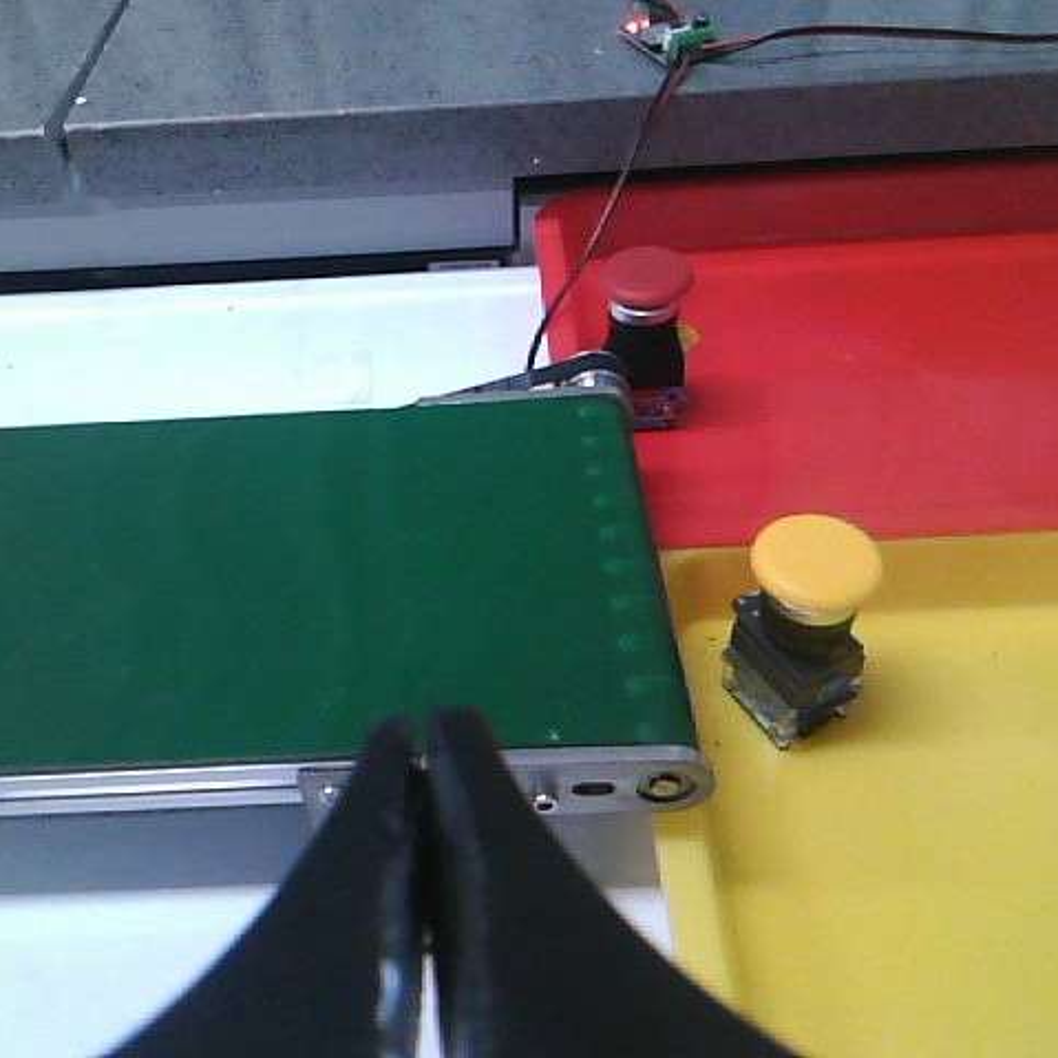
(1) Does the yellow button near <816, 562> measure less than 0.071 m from side to side?
Solution: Yes
(2) How much jaw opening does the red button near <646, 279> require, in meters?
Solution: To grasp the red button near <646, 279>, the gripper must open about 0.035 m.
(3) Is it the red button near <646, 279> or the red tray near <911, 361> that's closer to the camera?
Solution: For the red button near <646, 279> versus the red tray near <911, 361>, closer to the camera is the red button.
